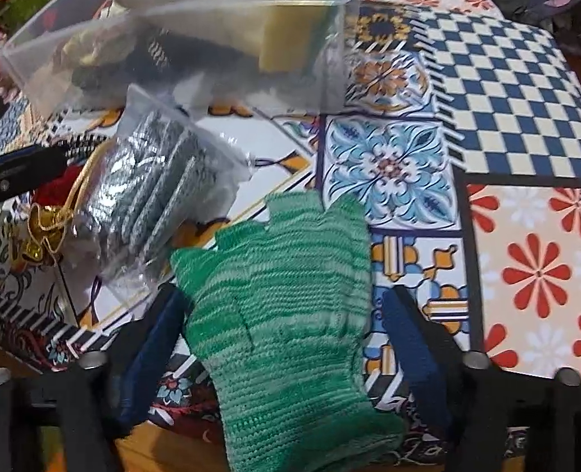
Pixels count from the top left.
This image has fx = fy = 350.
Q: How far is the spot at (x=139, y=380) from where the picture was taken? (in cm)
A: 7.5
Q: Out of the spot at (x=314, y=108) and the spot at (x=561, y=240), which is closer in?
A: spot at (x=561, y=240)
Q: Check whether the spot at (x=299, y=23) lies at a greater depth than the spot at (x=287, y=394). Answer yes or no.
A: Yes
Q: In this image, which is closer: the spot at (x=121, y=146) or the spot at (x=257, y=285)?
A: spot at (x=257, y=285)
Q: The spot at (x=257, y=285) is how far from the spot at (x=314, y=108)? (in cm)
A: 10.9
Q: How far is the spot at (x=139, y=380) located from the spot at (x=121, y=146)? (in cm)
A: 10.9
